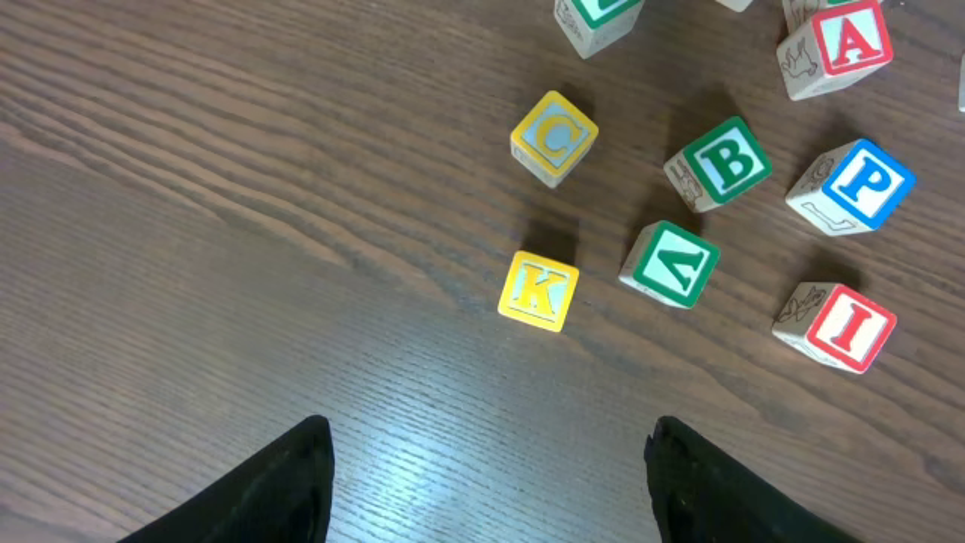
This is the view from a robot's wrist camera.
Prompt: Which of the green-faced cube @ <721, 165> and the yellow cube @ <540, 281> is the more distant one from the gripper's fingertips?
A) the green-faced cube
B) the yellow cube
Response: A

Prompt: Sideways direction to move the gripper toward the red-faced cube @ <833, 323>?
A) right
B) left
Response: A

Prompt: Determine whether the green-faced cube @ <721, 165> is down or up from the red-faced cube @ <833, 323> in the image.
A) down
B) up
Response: B

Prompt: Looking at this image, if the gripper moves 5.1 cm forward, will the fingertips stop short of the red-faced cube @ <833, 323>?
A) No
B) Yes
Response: B

